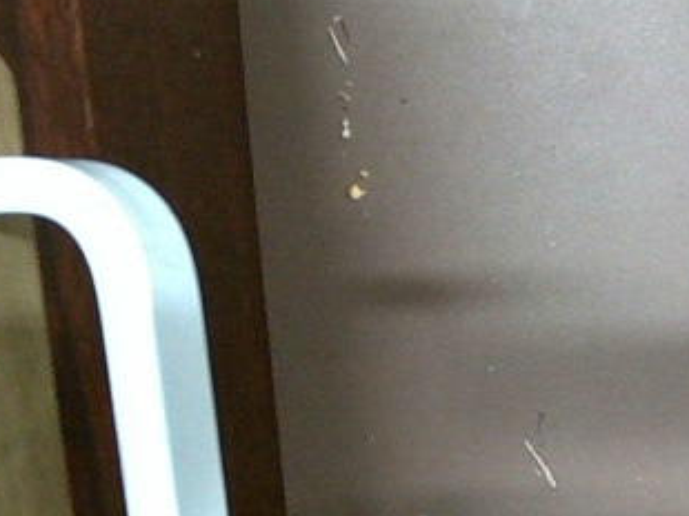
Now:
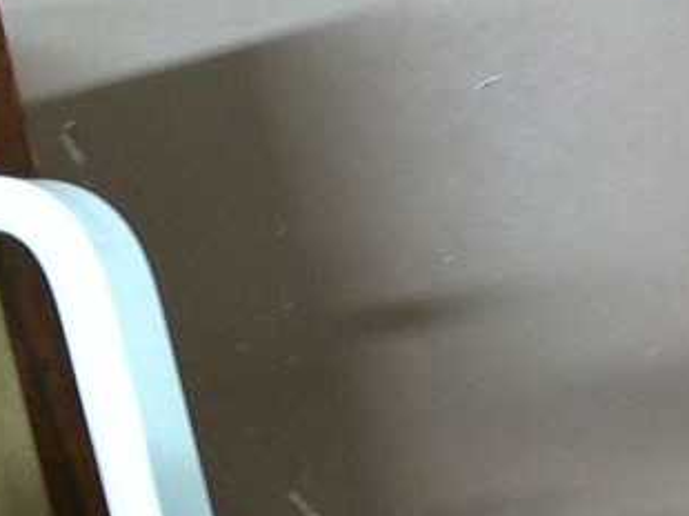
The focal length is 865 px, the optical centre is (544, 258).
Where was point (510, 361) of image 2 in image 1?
out of view
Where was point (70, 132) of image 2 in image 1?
[333, 26]
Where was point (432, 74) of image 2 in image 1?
out of view
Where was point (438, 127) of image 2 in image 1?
out of view
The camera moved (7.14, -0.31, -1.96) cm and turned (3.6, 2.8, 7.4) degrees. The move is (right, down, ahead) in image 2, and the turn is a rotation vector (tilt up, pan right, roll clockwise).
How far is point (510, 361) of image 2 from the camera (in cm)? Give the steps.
In image 1: out of view, so can't triangulate
Depth by eye ~ 26.8 cm
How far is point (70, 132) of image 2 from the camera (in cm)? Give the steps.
In image 1: (333, 26)
Lens distortion: small
With the camera's turn undone = (333, 26) rotated by (-3.6, -2.8, -7.4) degrees = (266, 112)
Disparity in x = 266 - 70 = 196 px
Pixels from centre = 266 - 544 = -278 px
Depth = (focal length * move right - pixels from centre * move ahead) / disparity = (865 * 7.14 - (-278) * (-1.96)) / 196 = (6176.1 - 544.88) / 196 = 5631.22 / 196 = 28.7 cm
